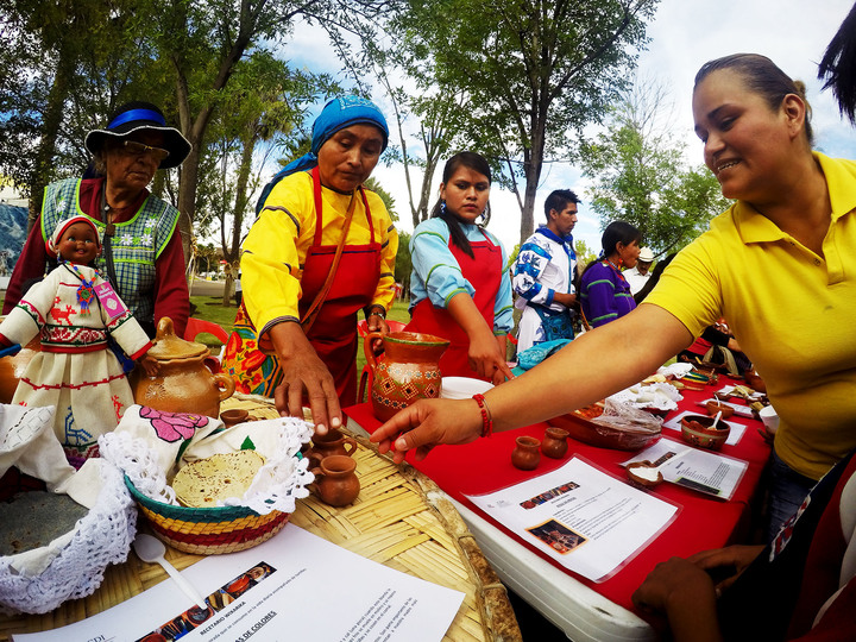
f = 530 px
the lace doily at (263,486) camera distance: 26.5 inches
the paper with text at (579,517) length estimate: 12.1 inches
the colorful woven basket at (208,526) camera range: 24.6 inches
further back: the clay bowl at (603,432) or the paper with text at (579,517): The clay bowl
